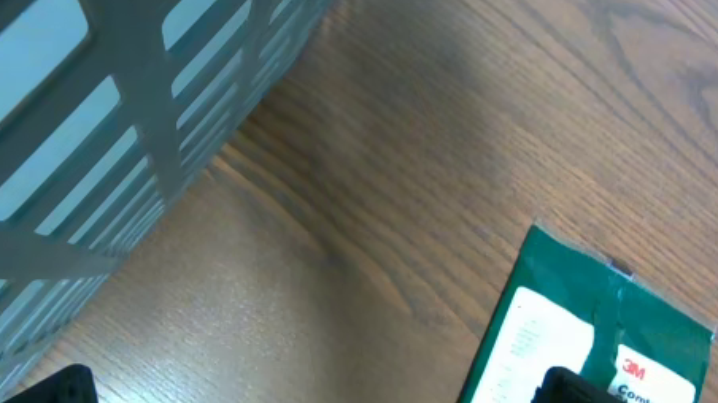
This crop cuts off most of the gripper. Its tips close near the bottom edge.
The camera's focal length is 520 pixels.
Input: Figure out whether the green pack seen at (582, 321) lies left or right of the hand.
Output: right
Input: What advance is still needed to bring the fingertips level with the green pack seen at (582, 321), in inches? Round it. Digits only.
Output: 7
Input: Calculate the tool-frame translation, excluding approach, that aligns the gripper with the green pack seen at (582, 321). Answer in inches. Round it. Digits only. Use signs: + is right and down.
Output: [6, 5]
